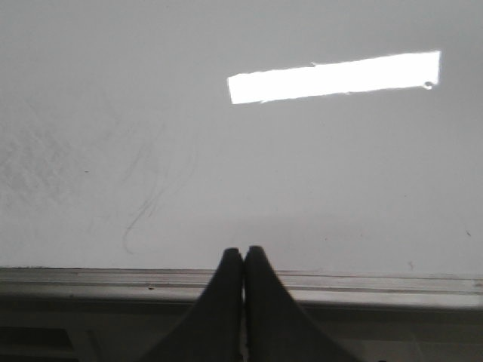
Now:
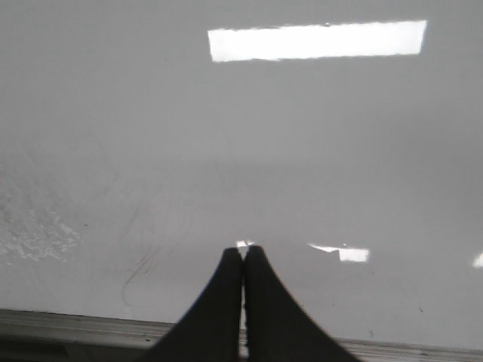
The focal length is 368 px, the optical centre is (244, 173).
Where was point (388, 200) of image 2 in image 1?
[415, 114]
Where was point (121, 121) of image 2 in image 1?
[123, 65]
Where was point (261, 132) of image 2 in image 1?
[269, 60]
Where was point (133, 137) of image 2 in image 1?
[136, 80]
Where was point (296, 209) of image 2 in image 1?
[312, 134]
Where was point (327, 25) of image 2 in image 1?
out of view
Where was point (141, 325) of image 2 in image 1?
[144, 274]
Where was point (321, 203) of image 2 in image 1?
[339, 125]
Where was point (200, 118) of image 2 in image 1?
[204, 54]
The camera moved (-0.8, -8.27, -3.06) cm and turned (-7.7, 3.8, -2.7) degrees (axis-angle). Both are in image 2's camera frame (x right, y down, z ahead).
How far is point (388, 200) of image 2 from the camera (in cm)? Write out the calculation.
Same point in image 1: (415, 114)
Lens distortion: small
With the camera's turn undone = (415, 114) rotated by (7.7, -3.8, 2.7) degrees = (394, 72)
Shift in y = 72 - 200 = -128 px
Pixels from centre = 72 - 173 = -101 px
Depth = (focal length * move down - pixels from centre * move ahead) / shift = (368 * (-8.27) - (-101) * (-3.06)) / (-128) = (-3043.36 - 309.06) / (-128) = -3352.42 / (-128) = 26.2 cm
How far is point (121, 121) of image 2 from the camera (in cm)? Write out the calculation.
Same point in image 1: (123, 65)
Lens distortion: small
With the camera's turn undone = (123, 65) rotated by (7.7, -3.8, 2.7) degrees = (95, -2)
Shift in y = -2 - 121 = -123 px
Pixels from centre = -2 - 173 = -175 px
Depth = (focal length * move down - pixels from centre * move ahead) / shift = (368 * (-8.27) - (-175) * (-3.06)) / (-123) = (-3043.36 - 535.5) / (-123) = -3578.86 / (-123) = 29.1 cm
